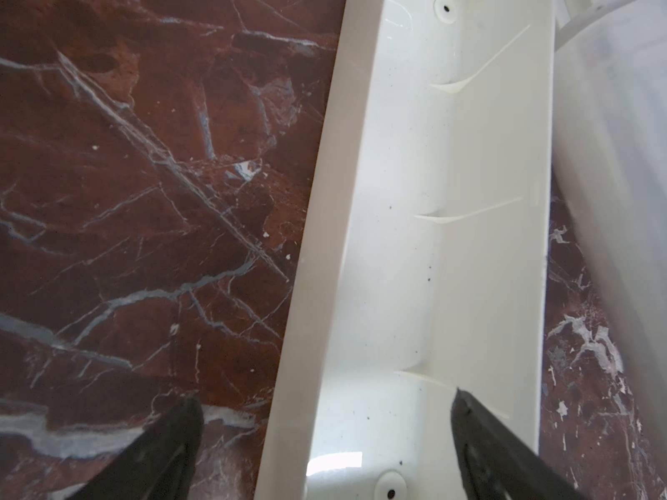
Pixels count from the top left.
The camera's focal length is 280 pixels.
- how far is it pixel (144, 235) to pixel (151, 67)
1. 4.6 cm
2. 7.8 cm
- 2. 7.8 cm
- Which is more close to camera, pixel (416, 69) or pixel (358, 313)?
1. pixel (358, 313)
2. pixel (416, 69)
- 1. pixel (358, 313)
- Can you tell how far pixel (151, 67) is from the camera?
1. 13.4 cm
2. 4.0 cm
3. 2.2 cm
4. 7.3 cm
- 1. 13.4 cm
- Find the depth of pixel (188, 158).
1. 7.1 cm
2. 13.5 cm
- 2. 13.5 cm
